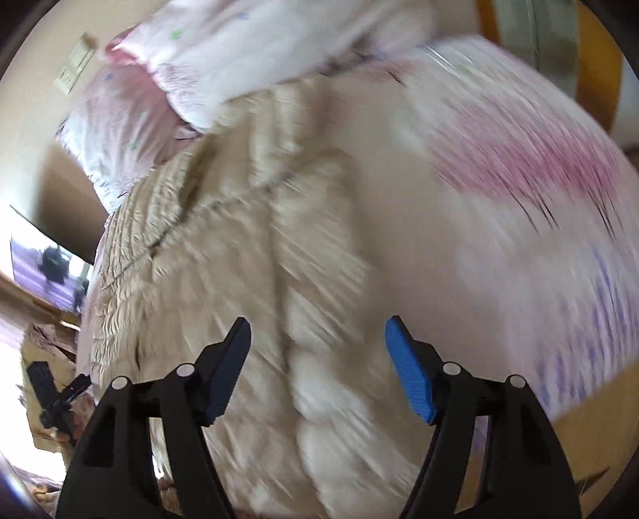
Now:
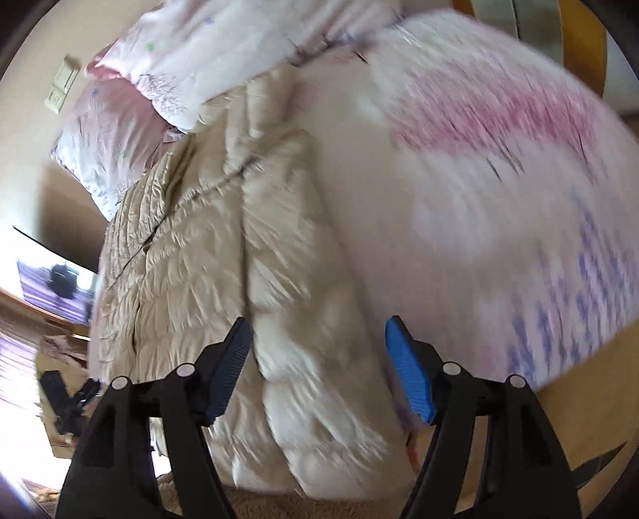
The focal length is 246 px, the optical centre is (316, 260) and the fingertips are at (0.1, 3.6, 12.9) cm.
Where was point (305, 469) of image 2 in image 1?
[339, 501]
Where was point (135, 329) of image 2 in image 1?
[139, 341]
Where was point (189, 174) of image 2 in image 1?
[208, 180]
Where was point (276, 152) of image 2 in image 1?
[314, 171]
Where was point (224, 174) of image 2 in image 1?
[250, 186]
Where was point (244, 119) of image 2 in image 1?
[273, 128]
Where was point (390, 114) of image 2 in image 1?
[432, 146]
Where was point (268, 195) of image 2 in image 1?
[305, 219]
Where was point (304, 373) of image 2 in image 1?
[350, 414]
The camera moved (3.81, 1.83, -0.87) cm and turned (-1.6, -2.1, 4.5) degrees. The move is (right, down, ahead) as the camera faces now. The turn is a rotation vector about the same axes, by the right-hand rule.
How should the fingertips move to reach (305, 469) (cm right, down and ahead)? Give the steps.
Match in image 1: (339, 501)
Lens distortion: too large to triangulate
Depth by eye ~ 10.7 cm
Right of the camera ~ -0.6 cm
Down from the camera ~ 12.5 cm
Offset = (right, down, depth) - fingertips = (-0.6, 12.5, 10.7) - (0.1, 3.6, 12.9) = (-0.7, 8.9, -2.2) cm
Would closing now pinch that exact spot? no
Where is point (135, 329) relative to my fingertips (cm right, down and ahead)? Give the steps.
Match in image 1: (139, 341)
Lens distortion: too large to triangulate
Depth by eye ~ 24.2 cm
Right of the camera ~ -23.2 cm
Down from the camera ~ 8.9 cm
Offset = (right, down, depth) - fingertips = (-23.2, 8.9, 24.2) - (0.1, 3.6, 12.9) = (-23.3, 5.3, 11.3) cm
Would closing now pinch that exact spot? no
